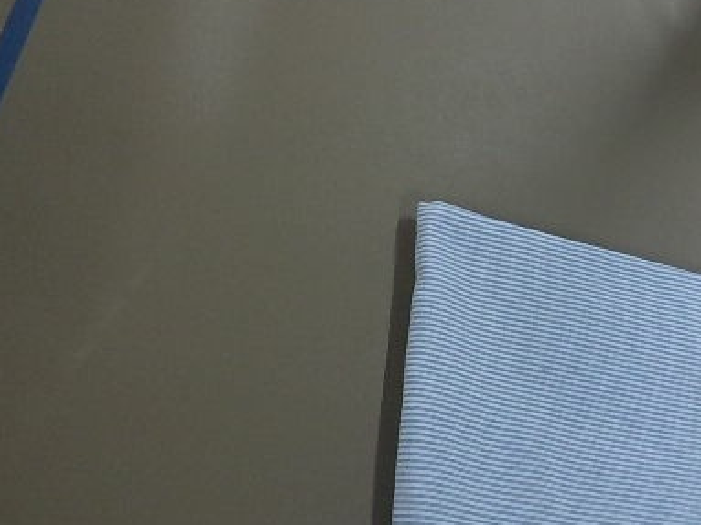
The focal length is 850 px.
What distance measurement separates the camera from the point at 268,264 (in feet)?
1.178

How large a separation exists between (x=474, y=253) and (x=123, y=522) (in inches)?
7.45

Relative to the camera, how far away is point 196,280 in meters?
0.346

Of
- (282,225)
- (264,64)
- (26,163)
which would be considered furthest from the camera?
(264,64)

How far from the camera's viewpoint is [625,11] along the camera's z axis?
0.486 meters

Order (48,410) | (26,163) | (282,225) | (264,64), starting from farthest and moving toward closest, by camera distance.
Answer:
(264,64) > (282,225) > (26,163) > (48,410)

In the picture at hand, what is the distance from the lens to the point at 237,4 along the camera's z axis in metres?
0.397

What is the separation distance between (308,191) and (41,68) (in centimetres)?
12.3

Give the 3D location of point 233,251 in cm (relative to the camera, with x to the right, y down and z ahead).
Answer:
(-4.9, -0.5, 35.6)

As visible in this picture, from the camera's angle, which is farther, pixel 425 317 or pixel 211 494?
pixel 425 317

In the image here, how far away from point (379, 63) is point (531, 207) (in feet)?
0.339

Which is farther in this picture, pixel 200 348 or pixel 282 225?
pixel 282 225

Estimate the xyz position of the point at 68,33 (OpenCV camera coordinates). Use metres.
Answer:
(-0.121, -0.098, 0.362)

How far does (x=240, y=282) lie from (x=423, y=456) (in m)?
0.103

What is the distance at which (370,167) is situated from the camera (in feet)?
1.288

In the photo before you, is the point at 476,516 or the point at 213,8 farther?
the point at 213,8

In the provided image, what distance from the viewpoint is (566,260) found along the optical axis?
1.344 ft

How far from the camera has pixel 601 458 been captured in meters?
0.382

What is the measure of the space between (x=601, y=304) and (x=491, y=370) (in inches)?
2.77

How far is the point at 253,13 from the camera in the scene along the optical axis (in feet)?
1.306

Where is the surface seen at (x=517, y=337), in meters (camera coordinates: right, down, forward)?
(0.076, 0.034, 0.390)

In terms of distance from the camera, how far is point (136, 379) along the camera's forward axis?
326mm

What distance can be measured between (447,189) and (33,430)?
0.208 metres
